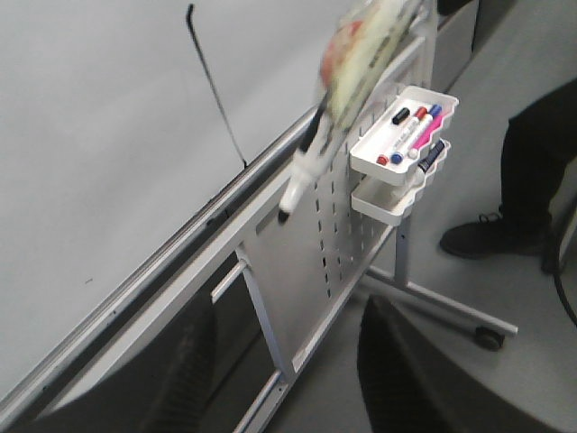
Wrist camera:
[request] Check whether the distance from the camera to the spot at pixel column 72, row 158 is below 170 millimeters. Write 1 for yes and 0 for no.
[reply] 0
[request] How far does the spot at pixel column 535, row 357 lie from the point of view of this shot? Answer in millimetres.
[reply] Roughly 1107 millimeters
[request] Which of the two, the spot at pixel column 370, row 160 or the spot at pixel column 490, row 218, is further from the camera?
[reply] The spot at pixel column 490, row 218
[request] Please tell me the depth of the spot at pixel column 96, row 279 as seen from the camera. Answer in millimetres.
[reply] Roughly 316 millimeters
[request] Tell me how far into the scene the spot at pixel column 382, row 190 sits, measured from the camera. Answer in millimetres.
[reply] Roughly 693 millimeters
